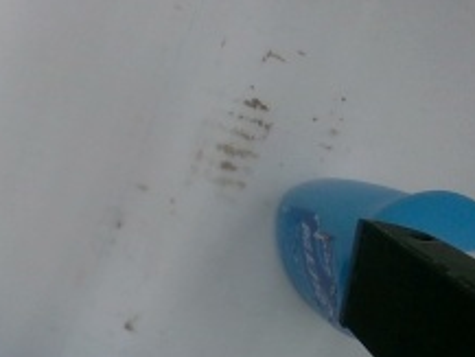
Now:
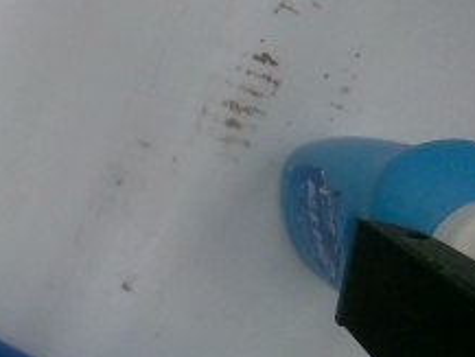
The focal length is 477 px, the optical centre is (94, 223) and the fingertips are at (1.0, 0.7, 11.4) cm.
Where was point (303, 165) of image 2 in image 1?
[297, 207]
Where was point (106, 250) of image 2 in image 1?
[107, 291]
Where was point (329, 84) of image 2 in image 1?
[318, 127]
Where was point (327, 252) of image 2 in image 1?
[324, 292]
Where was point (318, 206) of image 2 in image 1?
[313, 249]
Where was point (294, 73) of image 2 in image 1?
[284, 117]
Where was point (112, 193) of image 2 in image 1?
[112, 236]
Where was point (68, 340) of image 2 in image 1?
out of view
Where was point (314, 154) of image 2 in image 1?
[307, 195]
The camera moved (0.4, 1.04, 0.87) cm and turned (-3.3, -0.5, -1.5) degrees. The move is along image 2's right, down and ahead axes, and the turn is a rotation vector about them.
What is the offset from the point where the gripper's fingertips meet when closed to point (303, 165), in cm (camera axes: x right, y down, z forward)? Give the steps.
Same point in image 1: (297, 207)
Lens distortion: small
With the camera's turn undone = (297, 207) rotated by (3.3, 0.5, 1.5) degrees = (303, 185)
Shift in y = 185 - 165 = 20 px
Pixels from centre = 185 - 223 = -38 px
Depth = (focal length × move down - pixels from centre × move ahead) / shift = (477 × 1.04 - (-38) × 0.87) / 20 = (496.08 - (-33.06)) / 20 = 529.14 / 20 = 26.5 cm
Right of the camera = (x - centre x) × depth / focal length = (303 - 94) × 26.5 / 477 = 11.6 cm
Down from the camera = (y - centre y) × depth / focal length = (165 - 223) × 26.5 / 477 = -3.2 cm
From the fingertips = (right, down, depth) - fingertips = (11.6, -3.2, 26.5) - (1.0, 0.7, 11.4) = (10.6, -3.9, 15.1) cm
Between the fingers? no
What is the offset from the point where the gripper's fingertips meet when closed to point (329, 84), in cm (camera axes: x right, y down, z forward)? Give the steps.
Same point in image 1: (318, 127)
Lens distortion: small
With the camera's turn undone = (318, 127) rotated by (3.3, 0.5, 1.5) degrees = (329, 104)
Shift in y = 104 - 84 = 20 px
Pixels from centre = 104 - 223 = -119 px
Depth = (focal length × move down - pixels from centre × move ahead) / shift = (477 × 1.04 - (-119) × 0.87) / 20 = (496.08 - (-103.53)) / 20 = 599.61 / 20 = 30.0 cm
Right of the camera ≈ 14.9 cm
Down from the camera ≈ -8.9 cm
From the fingertips = (right, down, depth) - fingertips = (14.9, -8.9, 30.0) - (1.0, 0.7, 11.4) = (13.9, -9.6, 18.6) cm
Between the fingers? no
